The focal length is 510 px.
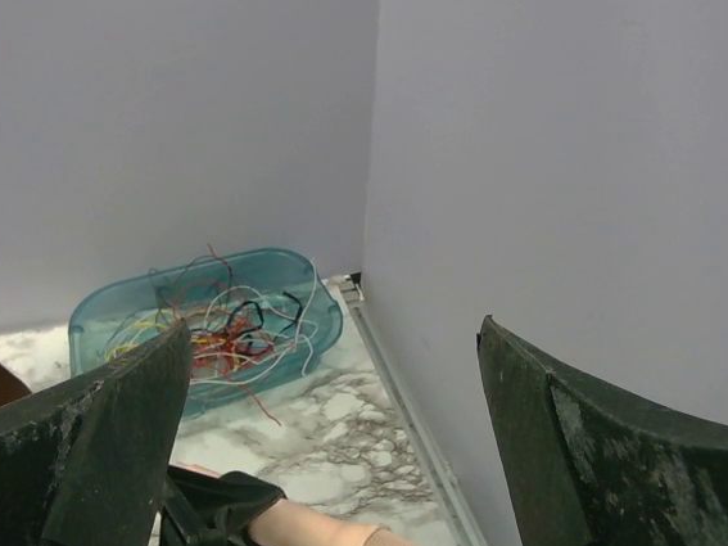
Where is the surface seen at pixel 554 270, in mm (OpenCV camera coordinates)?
(159, -2, 424)

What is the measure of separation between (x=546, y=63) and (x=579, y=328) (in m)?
0.209

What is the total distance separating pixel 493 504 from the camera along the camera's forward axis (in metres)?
0.591

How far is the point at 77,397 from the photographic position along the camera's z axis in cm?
9.0

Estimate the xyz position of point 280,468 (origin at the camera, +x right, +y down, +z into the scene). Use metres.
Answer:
(-0.106, 0.249, 0.641)

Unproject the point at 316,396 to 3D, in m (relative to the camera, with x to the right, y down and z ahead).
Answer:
(-0.069, 0.177, 0.727)

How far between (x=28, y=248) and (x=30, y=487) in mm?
774

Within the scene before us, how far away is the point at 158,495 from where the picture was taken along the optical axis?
0.401 ft

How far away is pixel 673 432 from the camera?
0.069 metres

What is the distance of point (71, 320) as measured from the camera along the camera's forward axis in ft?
2.284

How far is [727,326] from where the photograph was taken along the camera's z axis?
28.7cm

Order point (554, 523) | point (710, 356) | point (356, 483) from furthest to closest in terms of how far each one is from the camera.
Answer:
point (356, 483) > point (710, 356) > point (554, 523)

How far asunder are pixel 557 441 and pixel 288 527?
302 mm

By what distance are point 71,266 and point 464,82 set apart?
62.5cm

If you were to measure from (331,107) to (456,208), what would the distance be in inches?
11.02

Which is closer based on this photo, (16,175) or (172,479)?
(172,479)

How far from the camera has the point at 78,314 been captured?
2.310 ft

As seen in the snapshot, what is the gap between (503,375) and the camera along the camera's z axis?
4.91 inches

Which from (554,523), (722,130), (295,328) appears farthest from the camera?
(295,328)

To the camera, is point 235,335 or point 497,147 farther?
point 235,335

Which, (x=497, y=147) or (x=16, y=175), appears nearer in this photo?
(x=497, y=147)

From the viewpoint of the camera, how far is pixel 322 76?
27.45 inches

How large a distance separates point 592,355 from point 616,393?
0.336 meters
